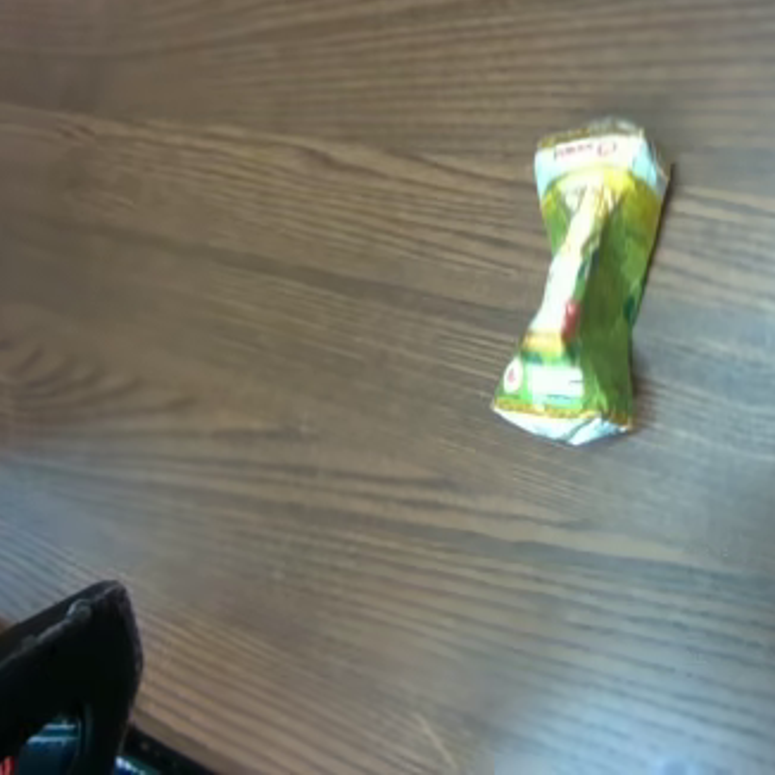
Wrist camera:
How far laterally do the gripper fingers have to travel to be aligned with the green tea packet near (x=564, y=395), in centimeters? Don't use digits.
right by two centimetres

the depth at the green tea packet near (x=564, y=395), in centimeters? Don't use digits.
thirty-one centimetres

